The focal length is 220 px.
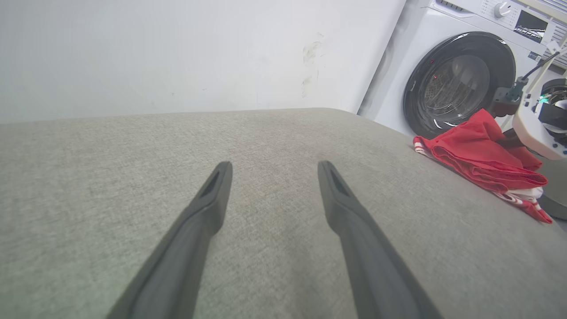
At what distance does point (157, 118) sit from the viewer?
0.228m

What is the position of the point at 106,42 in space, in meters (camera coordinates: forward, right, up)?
(0.342, -0.291, 0.179)

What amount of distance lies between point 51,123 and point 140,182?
121mm

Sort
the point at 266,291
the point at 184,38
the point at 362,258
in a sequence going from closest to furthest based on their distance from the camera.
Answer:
the point at 362,258
the point at 266,291
the point at 184,38

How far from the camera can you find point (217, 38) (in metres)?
0.464

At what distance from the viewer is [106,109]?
388 millimetres

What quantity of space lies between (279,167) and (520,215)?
0.315m

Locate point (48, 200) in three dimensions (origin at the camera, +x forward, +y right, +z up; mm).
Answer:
(113, -131, -27)

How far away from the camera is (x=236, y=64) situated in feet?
1.724

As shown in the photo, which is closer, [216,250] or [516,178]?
[216,250]

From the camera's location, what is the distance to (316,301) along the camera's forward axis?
0.106 metres

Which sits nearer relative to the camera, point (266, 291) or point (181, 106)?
point (266, 291)

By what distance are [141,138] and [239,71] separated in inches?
15.77

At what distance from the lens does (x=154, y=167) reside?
0.158 m

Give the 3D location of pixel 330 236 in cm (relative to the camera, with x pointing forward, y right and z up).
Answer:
(14.3, 3.1, -5.6)

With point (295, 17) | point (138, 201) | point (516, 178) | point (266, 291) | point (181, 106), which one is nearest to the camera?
point (266, 291)

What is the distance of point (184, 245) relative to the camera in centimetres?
6.4

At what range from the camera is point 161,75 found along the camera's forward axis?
0.426m

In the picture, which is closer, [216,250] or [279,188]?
[216,250]

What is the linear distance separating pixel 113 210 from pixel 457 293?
21.5 centimetres

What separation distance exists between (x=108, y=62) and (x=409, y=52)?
3.007 feet

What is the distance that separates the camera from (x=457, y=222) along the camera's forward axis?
7.79 inches

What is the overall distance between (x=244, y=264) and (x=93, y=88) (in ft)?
1.404
